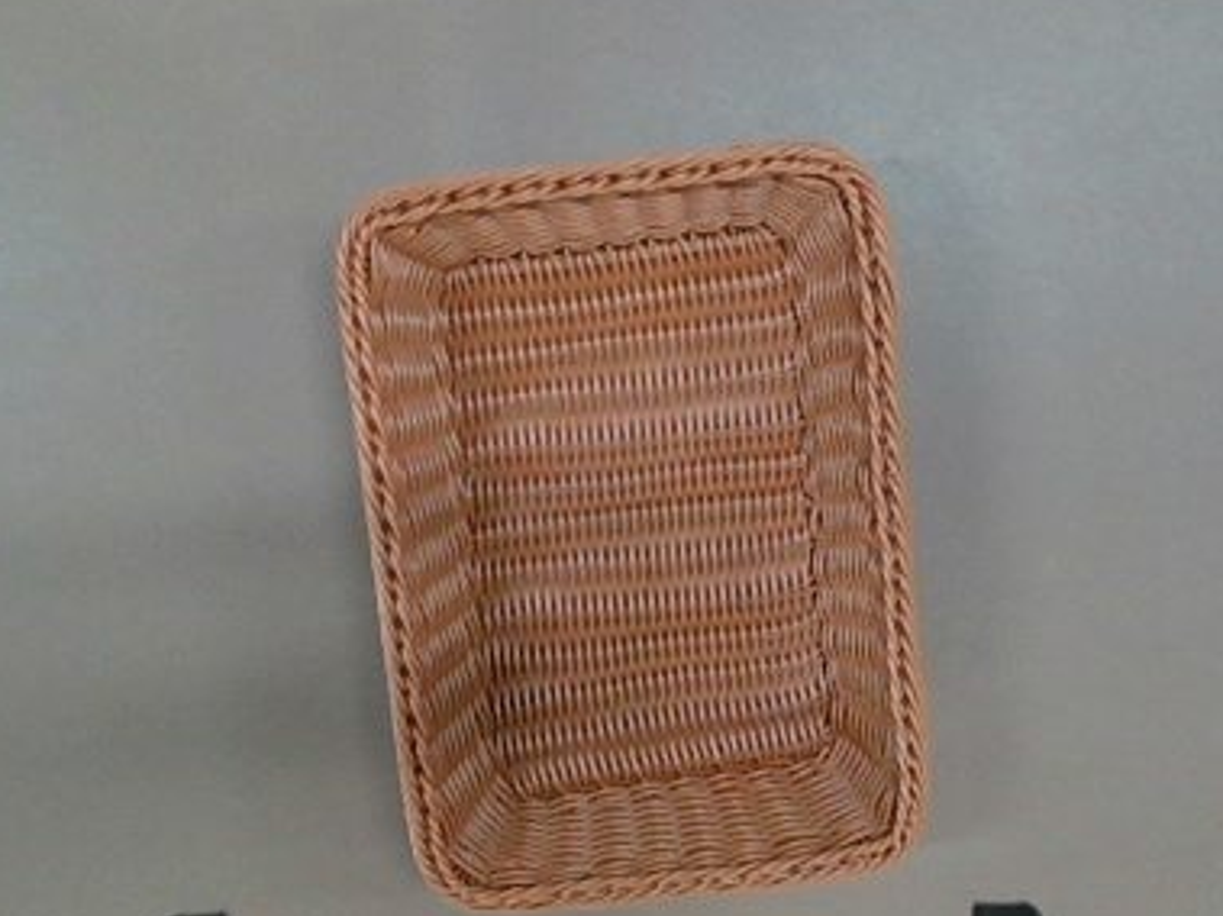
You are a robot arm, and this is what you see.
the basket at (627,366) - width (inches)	9
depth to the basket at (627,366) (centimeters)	61
